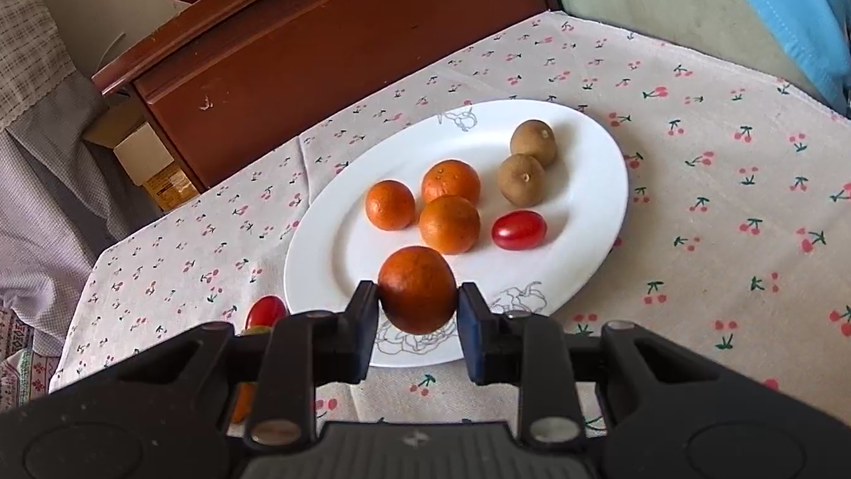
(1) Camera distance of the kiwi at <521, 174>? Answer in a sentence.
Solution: The range from the camera to the kiwi at <521, 174> is 239 millimetres.
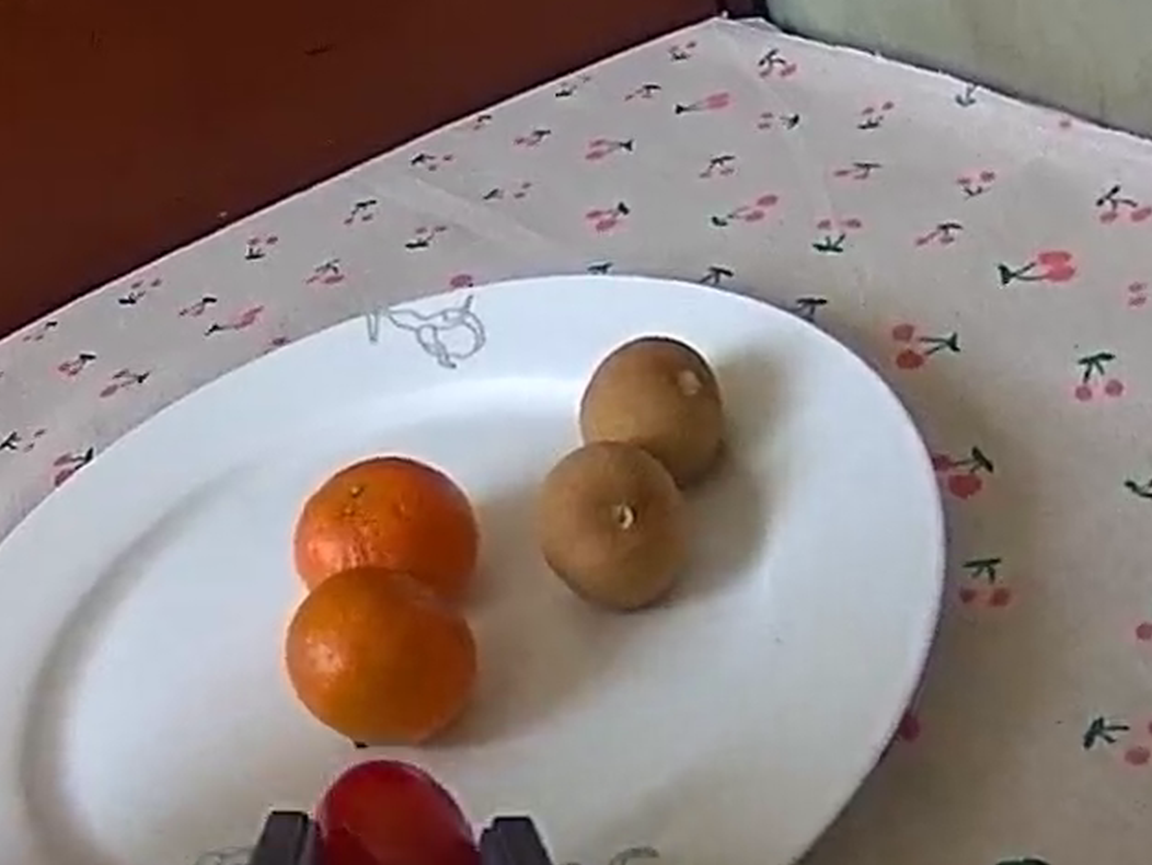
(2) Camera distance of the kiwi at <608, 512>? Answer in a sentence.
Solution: The range from the camera to the kiwi at <608, 512> is 223 millimetres.
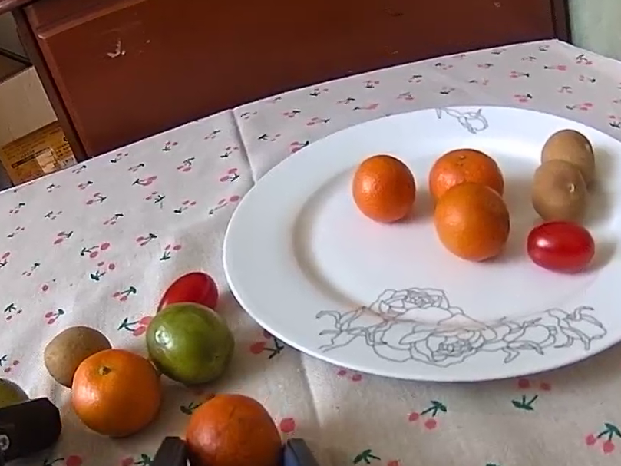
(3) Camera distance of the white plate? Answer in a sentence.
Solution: The range from the camera to the white plate is 215 millimetres.
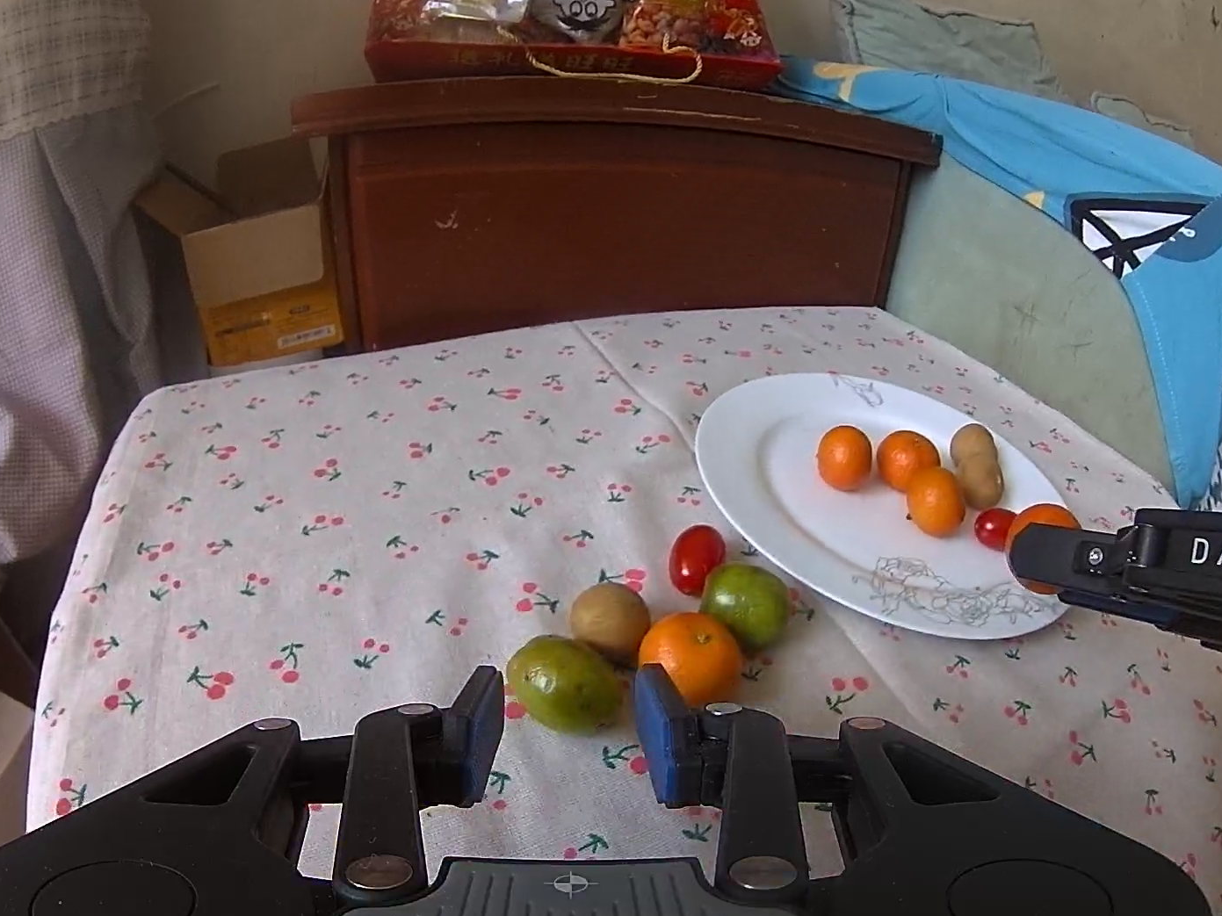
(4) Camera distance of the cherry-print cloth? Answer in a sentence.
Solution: The range from the camera to the cherry-print cloth is 254 millimetres.
